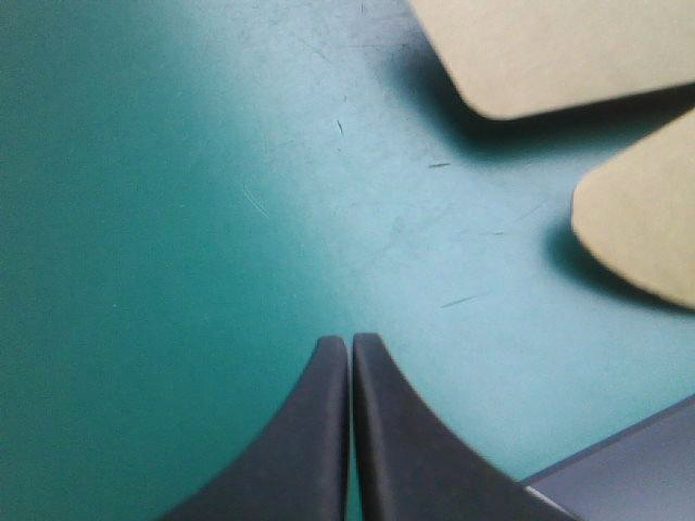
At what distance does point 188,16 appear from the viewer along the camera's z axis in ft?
0.879

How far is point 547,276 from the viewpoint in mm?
207

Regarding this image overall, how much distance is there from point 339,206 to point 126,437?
0.124 meters

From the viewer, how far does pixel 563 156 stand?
0.222 metres

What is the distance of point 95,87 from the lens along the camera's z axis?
26.2 centimetres

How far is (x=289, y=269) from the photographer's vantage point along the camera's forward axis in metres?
0.221

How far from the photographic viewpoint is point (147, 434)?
0.209 meters

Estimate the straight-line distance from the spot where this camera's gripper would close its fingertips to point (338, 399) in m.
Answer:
0.032

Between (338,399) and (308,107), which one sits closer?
(338,399)

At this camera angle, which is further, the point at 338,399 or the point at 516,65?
the point at 516,65

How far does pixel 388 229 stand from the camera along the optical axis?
0.222 metres

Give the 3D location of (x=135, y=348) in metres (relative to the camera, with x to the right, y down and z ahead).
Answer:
(-0.085, 0.047, 0.220)

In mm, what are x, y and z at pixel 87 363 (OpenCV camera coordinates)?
(-104, 53, 221)

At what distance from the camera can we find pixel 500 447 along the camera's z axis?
19.0 cm

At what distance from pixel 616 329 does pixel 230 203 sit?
0.161 meters

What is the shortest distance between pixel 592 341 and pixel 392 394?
137 mm

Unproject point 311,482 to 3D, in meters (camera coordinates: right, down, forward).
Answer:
(-0.004, 0.030, 0.066)

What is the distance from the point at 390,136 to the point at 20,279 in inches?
6.82

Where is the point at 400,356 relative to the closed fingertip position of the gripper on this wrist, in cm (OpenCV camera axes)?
(2.0, 1.6, 8.5)

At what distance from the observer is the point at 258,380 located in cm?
20.9

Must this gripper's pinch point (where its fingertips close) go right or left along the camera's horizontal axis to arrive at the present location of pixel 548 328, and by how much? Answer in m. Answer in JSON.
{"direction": "right", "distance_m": 0.075}

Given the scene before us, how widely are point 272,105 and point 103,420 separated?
0.150 meters

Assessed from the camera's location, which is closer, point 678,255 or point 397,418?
point 397,418

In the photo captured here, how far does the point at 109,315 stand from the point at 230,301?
5.2cm

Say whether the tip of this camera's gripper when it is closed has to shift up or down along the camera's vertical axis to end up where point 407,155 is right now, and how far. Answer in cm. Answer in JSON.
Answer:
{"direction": "up", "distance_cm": 6.5}
